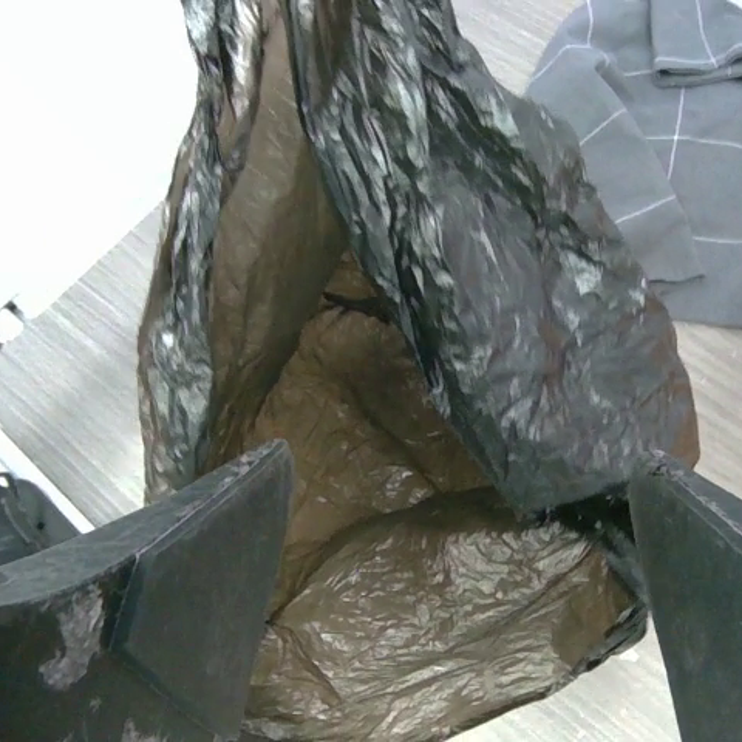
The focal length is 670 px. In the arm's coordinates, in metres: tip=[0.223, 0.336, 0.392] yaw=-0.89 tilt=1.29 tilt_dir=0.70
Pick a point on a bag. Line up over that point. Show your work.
Bag: at (473, 263)
Spot straight below the gripper: (493, 561)
Error right in the picture: about 0.003 m
Error up in the picture: about 0.069 m
Picture right, in the arm's axes = (cos(yaw), sin(yaw)) = (cos(-0.89), sin(-0.89)) = (0.629, -0.777)
Picture up, in the arm's axes = (-sin(yaw), cos(yaw)) = (0.777, 0.629)
Move = error right * picture right + error up * picture up = 0.003 * (0.629, -0.777) + 0.069 * (0.777, 0.629) = (0.056, 0.041) m
Goal = tip + move = (0.223, 0.336) + (0.056, 0.041) = (0.279, 0.377) m
Length of the move = sqrt(0.056^2 + 0.041^2) = 0.069 m
Lined up before the move (within 0.02 m)? 0.069 >= 0.02, so no
